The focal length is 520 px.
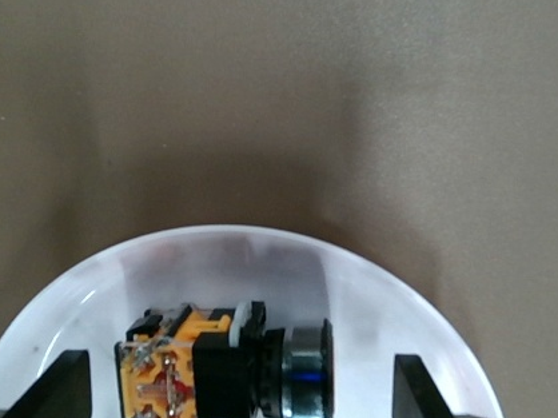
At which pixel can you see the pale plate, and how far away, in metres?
(385,283), 0.162 metres

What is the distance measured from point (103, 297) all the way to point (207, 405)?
53 millimetres

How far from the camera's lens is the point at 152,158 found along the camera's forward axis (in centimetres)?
17.7

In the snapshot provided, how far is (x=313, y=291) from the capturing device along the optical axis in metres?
0.173

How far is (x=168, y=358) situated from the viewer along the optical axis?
0.528ft

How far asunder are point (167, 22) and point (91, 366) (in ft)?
0.407

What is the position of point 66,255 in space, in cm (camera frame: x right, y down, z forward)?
(-7.7, 1.7, 18.7)

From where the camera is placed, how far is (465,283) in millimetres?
181

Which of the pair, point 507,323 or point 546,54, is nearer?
point 546,54

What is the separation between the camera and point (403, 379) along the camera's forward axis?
0.137 metres

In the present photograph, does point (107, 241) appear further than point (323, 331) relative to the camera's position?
Yes

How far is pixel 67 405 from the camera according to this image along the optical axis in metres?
0.138

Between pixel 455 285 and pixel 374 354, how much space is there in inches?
1.47

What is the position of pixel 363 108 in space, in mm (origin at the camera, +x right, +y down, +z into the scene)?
(28, -33, 170)

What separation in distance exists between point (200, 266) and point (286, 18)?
87 millimetres

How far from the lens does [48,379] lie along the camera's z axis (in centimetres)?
13.4

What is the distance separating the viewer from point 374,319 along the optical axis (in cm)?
17.5
